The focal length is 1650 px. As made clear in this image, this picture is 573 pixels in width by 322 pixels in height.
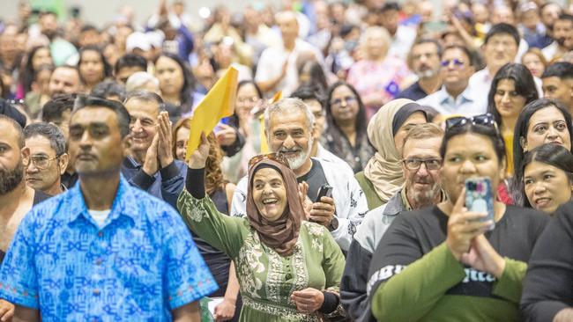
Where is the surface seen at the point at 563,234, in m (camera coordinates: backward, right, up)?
(-5.58, 0.94, -0.25)

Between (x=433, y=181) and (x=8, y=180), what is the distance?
6.47 feet

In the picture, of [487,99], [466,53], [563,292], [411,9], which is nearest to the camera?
[563,292]

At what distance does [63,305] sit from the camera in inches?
216

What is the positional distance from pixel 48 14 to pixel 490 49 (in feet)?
30.4

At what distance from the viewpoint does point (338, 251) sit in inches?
309

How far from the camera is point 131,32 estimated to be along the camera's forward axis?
66.6 feet

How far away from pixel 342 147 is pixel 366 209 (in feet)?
10.9

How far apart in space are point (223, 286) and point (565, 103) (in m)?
3.34

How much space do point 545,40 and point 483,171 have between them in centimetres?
1247

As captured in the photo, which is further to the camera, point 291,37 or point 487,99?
point 291,37

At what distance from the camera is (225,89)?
780 cm

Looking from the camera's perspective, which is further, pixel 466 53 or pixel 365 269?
pixel 466 53

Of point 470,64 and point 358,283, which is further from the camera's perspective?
point 470,64

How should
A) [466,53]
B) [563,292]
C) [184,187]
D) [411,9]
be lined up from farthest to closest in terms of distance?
[411,9] → [466,53] → [184,187] → [563,292]

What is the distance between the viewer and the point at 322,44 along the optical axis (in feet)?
70.9

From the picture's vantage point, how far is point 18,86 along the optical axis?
53.3 ft

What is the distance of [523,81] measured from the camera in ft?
36.1

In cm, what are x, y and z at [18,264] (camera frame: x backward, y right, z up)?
(-558, -91, -35)

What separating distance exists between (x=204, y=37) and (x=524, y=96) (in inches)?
476

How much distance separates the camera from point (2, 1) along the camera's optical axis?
30.1 meters

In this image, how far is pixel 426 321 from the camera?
18.6 feet

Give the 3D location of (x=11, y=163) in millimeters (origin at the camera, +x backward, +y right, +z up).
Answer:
(-7523, -1256, -10)
